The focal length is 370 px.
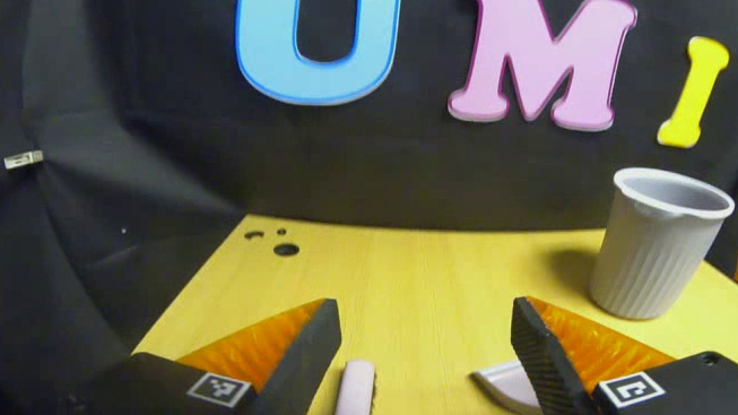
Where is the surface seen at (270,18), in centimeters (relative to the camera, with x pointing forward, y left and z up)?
(50.1, 17.3, 33.7)

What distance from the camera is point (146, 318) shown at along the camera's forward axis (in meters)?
0.58

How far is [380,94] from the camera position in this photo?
57.2cm

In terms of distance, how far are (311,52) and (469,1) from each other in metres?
0.28

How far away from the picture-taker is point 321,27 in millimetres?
508

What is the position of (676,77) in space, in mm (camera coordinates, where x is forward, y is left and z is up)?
(486, -615, 267)

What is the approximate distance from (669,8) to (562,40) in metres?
0.28

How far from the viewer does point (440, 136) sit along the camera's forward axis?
2.006 ft

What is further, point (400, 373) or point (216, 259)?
point (216, 259)

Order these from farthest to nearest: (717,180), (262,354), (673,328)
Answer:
(717,180), (673,328), (262,354)

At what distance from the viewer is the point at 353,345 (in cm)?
48.7

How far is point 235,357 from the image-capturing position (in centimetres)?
11.5

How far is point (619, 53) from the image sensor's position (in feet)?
1.58

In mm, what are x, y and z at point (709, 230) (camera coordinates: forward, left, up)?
(335, -457, -67)

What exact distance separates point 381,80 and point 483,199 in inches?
12.86

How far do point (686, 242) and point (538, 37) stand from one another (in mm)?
439

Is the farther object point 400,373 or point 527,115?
point 527,115

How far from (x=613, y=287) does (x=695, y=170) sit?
18.22 inches

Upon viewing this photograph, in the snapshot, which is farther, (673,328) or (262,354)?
(673,328)

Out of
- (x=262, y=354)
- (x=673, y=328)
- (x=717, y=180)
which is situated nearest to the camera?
(x=262, y=354)

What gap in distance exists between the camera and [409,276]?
649mm

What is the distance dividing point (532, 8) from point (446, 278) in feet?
1.83

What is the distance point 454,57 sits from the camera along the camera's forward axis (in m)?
0.53
